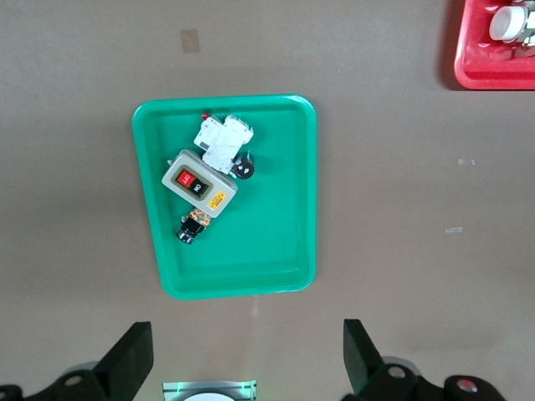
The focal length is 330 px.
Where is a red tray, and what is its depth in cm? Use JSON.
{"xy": [487, 63], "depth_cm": 48.6}
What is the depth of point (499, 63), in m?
0.488
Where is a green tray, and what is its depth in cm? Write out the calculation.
Pixel: (255, 250)
Endpoints: (223, 97), (231, 294)
Size in the image = √((231 - 223)² + (294 - 97)²) = 197 px
True size ≈ 32.9 cm
Distance from the camera = focal length · true size / size in the image = 330 · 32.9 / 197 = 55.1 cm
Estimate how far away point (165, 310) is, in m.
0.601
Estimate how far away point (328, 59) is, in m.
0.469
